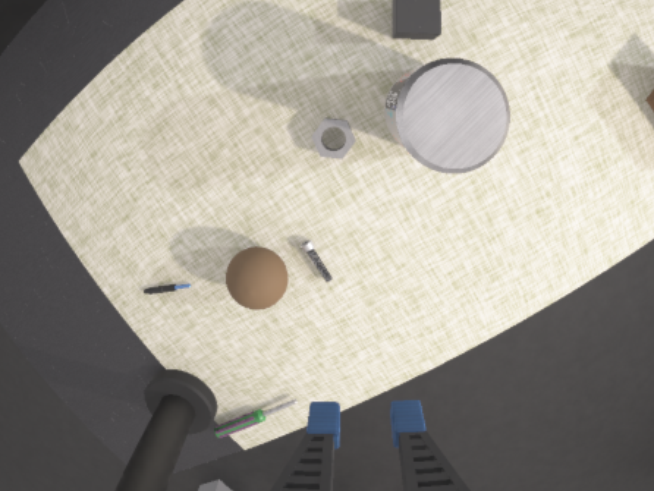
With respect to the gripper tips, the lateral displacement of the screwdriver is 128mm left.
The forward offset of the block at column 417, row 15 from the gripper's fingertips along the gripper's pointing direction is 220mm.
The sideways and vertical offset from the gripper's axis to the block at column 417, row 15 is 46mm right and 170mm up.
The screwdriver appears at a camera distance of 444mm.
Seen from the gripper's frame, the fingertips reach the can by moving 55mm right, 92mm up and 147mm forward.
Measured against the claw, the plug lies left.
